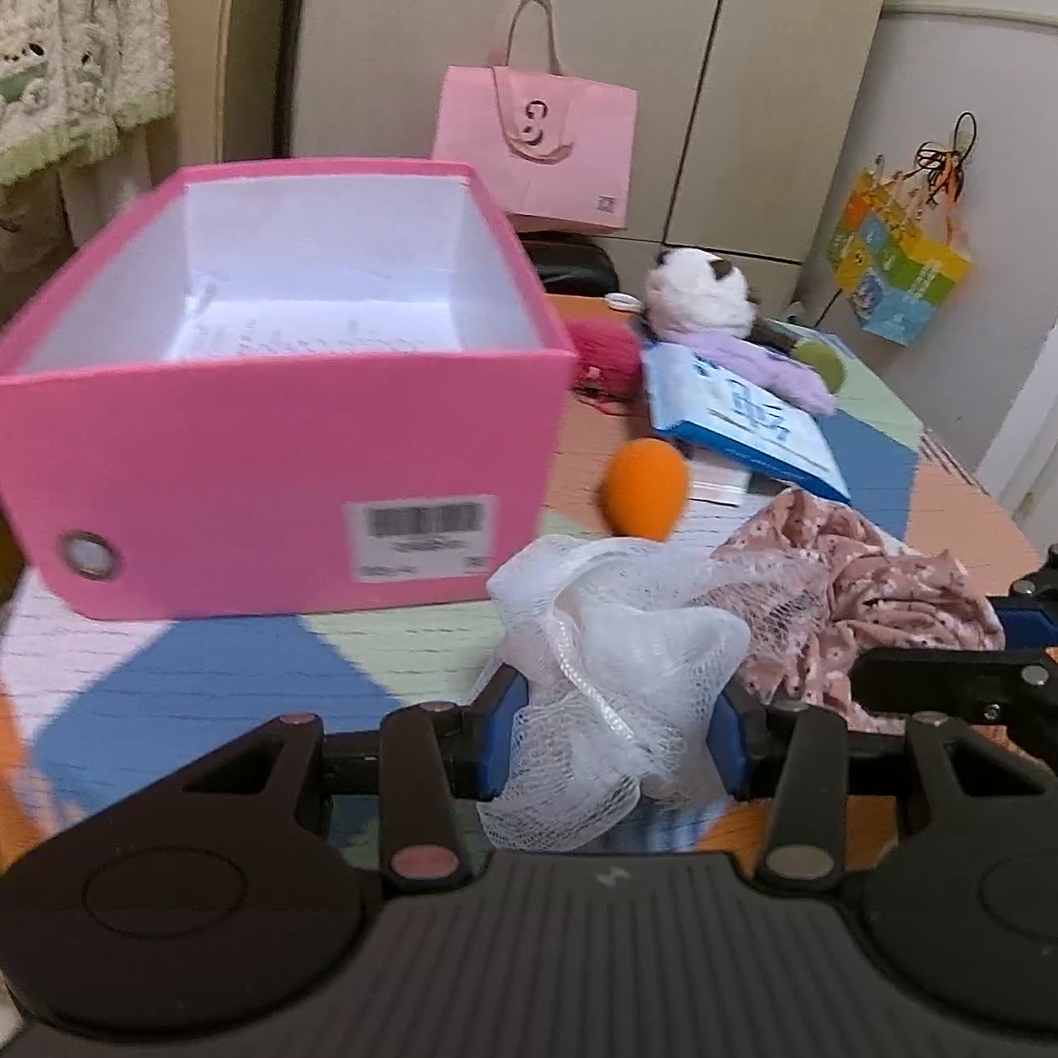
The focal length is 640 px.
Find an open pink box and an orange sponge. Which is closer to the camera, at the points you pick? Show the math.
Open pink box: at (276, 446), depth ≈ 17.5 cm
Orange sponge: at (646, 489), depth ≈ 28.3 cm
Comparison: 17.5 < 28.3
Closer to the camera: open pink box
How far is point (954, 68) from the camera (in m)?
0.779
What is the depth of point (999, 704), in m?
0.122
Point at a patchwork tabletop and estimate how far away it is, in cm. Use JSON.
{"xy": [199, 668], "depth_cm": 19.6}
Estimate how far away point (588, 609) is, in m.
0.140
